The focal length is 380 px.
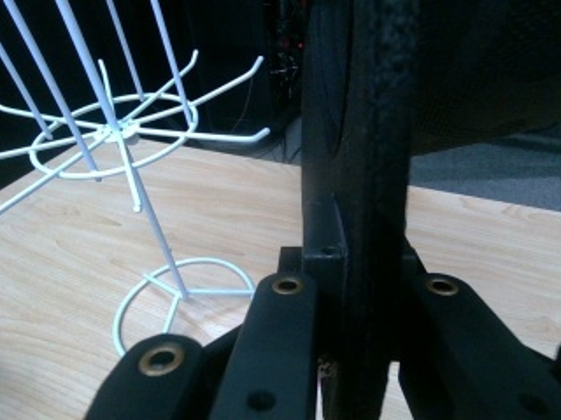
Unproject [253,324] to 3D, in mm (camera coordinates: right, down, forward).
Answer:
(-4, 19, 65)

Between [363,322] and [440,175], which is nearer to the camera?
[363,322]

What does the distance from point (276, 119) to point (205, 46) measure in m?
0.448

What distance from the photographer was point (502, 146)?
1681 millimetres

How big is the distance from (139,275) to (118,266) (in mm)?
31

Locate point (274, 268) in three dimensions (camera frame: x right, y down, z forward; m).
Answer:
(-0.006, 0.063, 0.412)

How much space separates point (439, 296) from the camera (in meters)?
0.071

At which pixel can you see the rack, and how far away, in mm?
[121,142], 234 mm

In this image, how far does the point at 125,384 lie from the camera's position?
5.5 centimetres

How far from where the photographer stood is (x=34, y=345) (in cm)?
36.5

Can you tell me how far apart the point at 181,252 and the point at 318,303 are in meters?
0.395

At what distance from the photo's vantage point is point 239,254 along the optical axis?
1.431ft

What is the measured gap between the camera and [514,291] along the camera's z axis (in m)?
0.362

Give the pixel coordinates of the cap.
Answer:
(363, 132)

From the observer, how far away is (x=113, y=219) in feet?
1.656

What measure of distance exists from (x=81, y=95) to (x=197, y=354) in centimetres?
126.0

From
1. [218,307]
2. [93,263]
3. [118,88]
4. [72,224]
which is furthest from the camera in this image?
[118,88]

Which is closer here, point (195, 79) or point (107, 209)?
point (107, 209)

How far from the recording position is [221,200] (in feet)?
1.702
